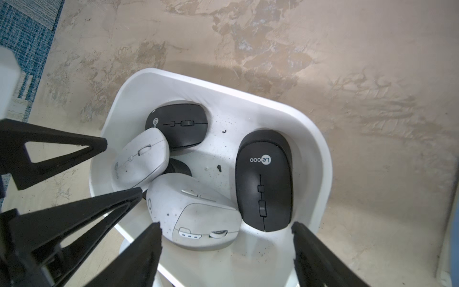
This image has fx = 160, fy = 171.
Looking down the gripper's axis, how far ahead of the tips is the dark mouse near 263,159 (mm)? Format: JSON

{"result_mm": 77}

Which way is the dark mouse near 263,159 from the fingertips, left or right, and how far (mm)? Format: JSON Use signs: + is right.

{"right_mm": 36}

